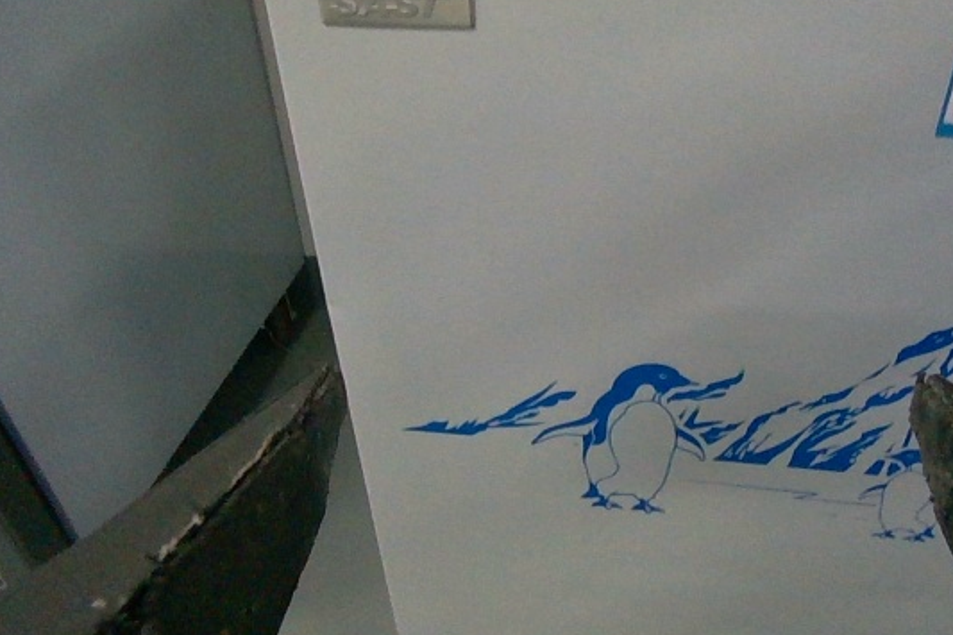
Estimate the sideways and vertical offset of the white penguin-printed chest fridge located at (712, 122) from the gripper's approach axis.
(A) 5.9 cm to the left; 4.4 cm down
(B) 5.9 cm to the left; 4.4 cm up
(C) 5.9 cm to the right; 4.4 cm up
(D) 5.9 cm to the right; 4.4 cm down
D
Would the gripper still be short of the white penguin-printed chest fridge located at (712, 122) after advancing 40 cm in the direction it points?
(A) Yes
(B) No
B
